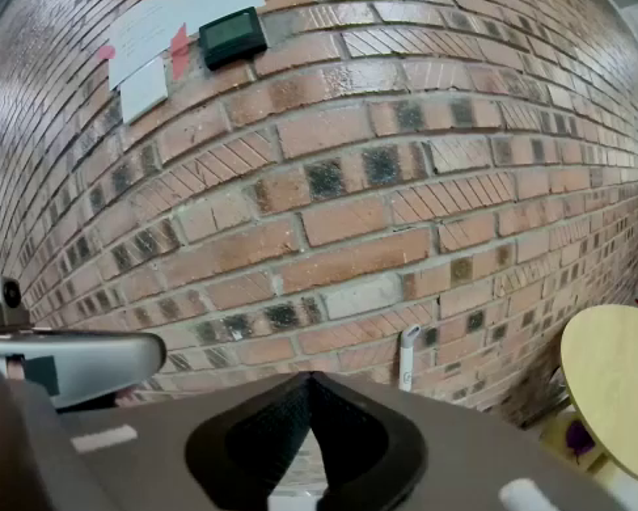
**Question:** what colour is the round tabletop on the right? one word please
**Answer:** yellow

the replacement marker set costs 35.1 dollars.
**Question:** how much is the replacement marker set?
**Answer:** the replacement marker set costs 35.1 dollars.

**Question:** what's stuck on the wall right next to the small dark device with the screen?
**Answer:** sheets of paper

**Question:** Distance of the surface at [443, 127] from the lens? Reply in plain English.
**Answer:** The camera sees the surface at [443, 127] at a depth of 23.4 centimeters.

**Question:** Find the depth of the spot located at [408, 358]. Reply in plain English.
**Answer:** In this image, the depth of the spot located at [408, 358] is roughly 32.9 centimeters.

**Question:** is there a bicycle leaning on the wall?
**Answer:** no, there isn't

